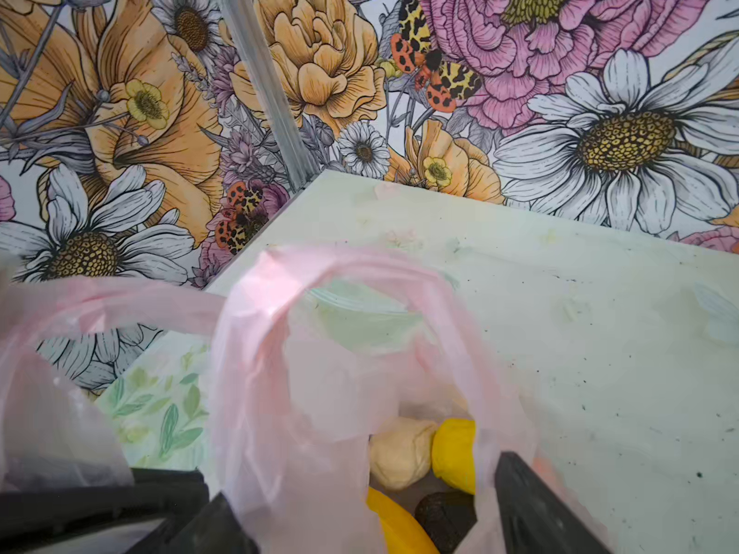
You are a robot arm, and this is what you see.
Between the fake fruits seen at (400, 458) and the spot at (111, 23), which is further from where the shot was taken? The spot at (111, 23)
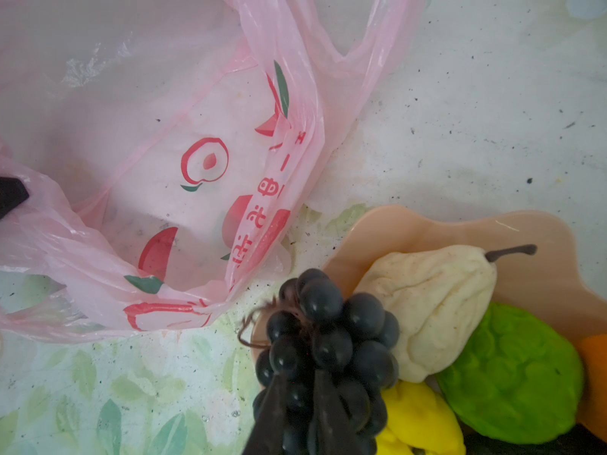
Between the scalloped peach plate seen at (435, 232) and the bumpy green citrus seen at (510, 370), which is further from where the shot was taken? The scalloped peach plate
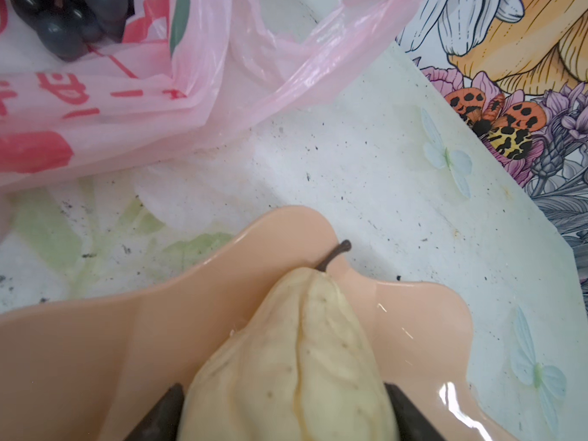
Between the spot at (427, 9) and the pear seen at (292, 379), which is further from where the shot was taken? The spot at (427, 9)
